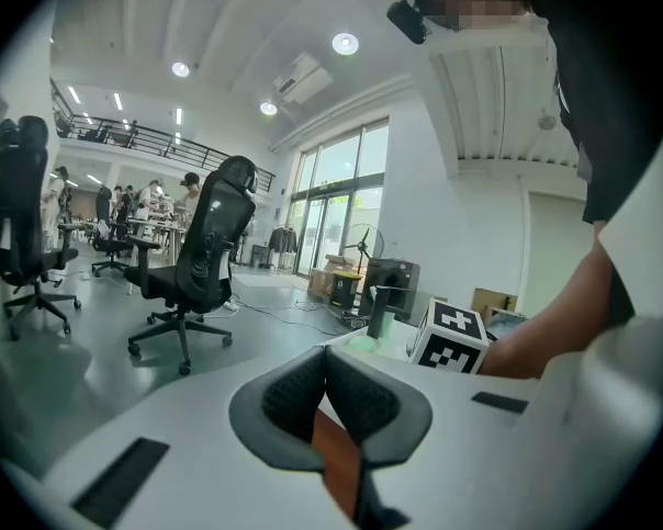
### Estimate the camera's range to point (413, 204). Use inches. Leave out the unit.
108.4

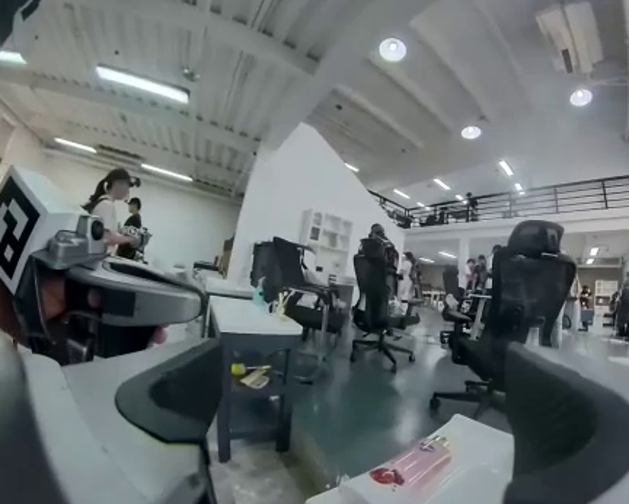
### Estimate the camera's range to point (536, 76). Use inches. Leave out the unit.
99.5

